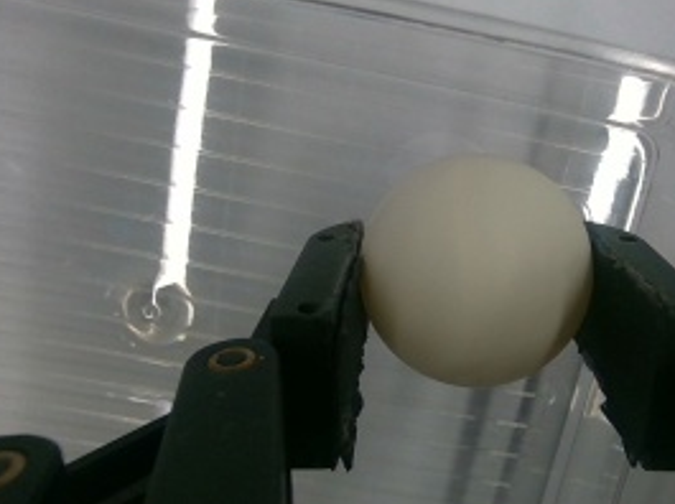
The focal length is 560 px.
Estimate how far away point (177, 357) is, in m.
0.17
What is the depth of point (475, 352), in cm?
7.7
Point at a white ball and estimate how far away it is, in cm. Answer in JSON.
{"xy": [477, 253], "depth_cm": 7.6}
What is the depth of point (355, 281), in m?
0.08
